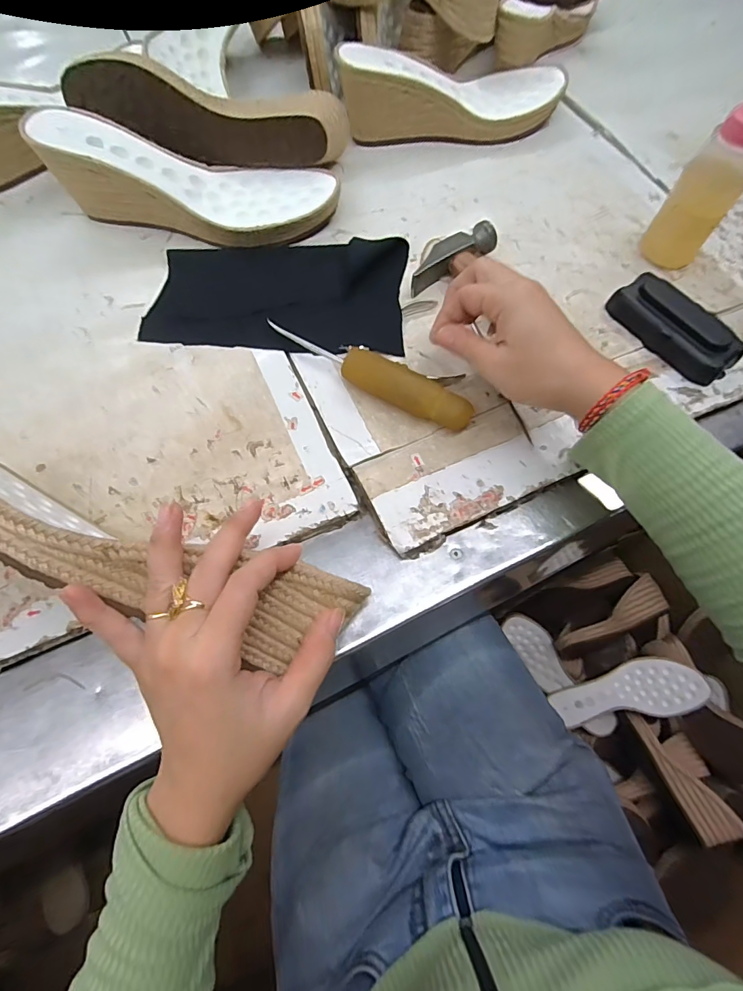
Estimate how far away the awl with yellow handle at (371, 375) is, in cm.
34.6
